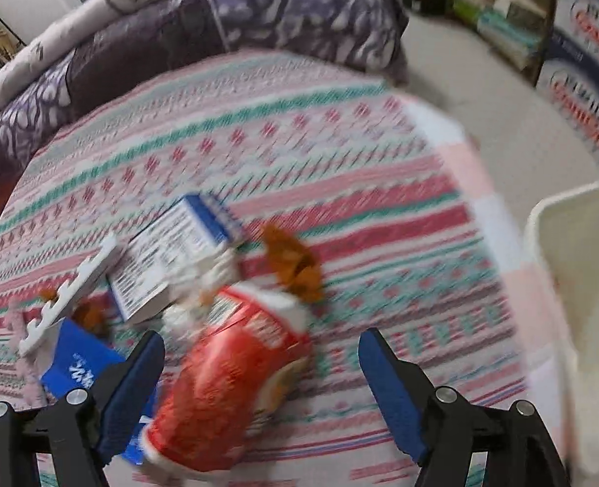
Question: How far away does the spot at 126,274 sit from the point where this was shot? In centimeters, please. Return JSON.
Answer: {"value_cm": 18.7}

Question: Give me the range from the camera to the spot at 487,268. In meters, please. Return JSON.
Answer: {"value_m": 0.169}

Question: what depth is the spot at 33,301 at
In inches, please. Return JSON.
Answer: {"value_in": 8.4}

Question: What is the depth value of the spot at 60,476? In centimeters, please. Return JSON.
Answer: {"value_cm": 3.3}

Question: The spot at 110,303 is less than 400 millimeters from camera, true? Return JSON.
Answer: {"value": true}

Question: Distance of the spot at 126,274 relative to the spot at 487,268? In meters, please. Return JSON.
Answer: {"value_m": 0.244}

